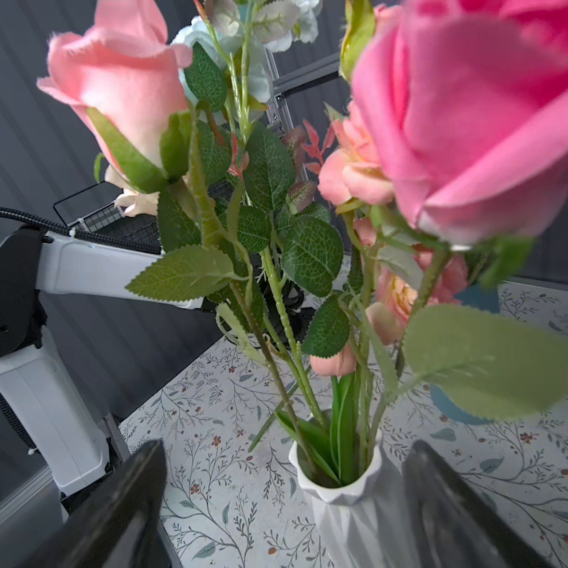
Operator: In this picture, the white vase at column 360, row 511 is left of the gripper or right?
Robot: Right, that's it.
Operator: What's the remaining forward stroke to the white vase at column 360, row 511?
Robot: Around 0.065 m forward.
